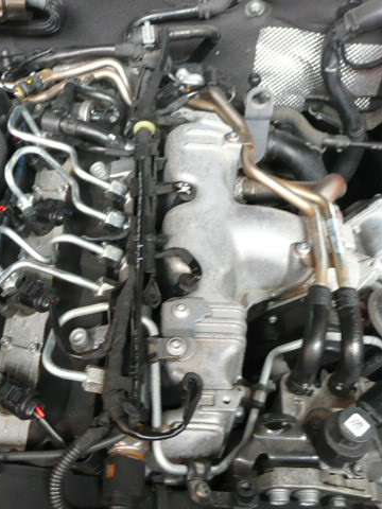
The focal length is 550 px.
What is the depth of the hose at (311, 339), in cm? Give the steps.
Edges: (324, 285), (299, 393)
Physical size ≈ 9.5 cm
Apparent size = sqrt((324 - 299)^2 + (393 - 285)^2) = 111 px
Depth = focal length * physical size / apparent size = 550 * 9.5 / 111 = 47.1 cm
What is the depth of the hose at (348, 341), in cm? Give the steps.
Edges: (350, 288), (344, 394)
Physical size ≈ 7.9 cm
Apparent size = sqrt((350 - 344)^2 + (394 - 288)^2) = 106 px
Depth = focal length * physical size / apparent size = 550 * 7.9 / 106 = 41.0 cm
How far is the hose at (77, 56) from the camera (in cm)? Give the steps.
Edges: (38, 60), (115, 50)
Physical size ≈ 8.7 cm
Apparent size = sqrt((115 - 38)^2 + (60 - 50)^2) = 78 px
Depth = focal length * physical size / apparent size = 550 * 8.7 / 78 = 61.3 cm
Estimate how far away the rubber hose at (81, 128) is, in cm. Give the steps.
Edges: (40, 120), (133, 145)
Physical size ≈ 10.2 cm
Apparent size = sqrt((133 - 40)^2 + (145 - 120)^2) = 96 px
Depth = focal length * physical size / apparent size = 550 * 10.2 / 96 = 58.4 cm
